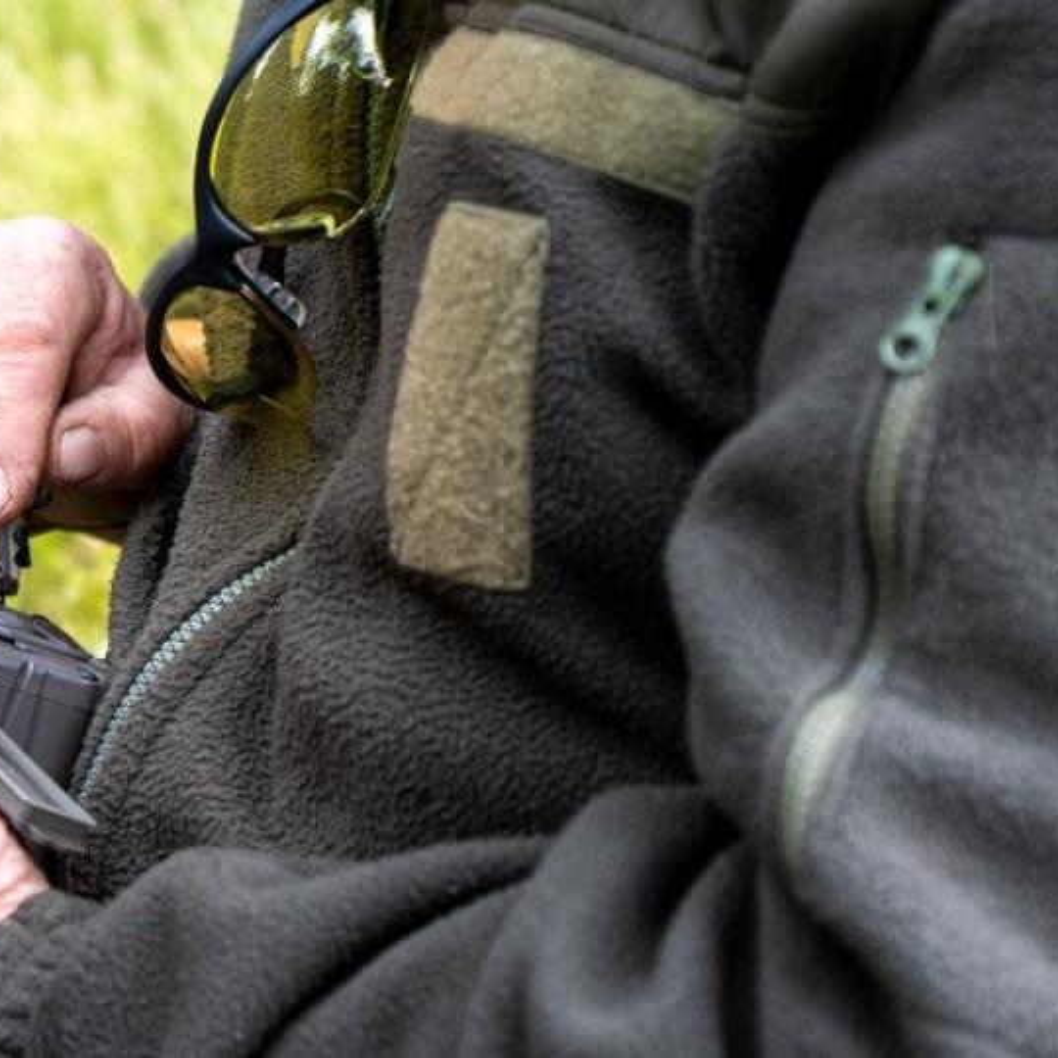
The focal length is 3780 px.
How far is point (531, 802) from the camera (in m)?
1.086
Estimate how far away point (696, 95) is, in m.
1.037
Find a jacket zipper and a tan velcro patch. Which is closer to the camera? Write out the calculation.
Jacket zipper: at (878, 539), depth ≈ 95.6 cm
Tan velcro patch: at (471, 402), depth ≈ 106.3 cm
Depths: 95.6 < 106.3
Closer to the camera: jacket zipper
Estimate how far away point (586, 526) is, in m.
1.059
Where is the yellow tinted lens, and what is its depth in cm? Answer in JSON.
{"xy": [228, 349], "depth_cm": 122.7}
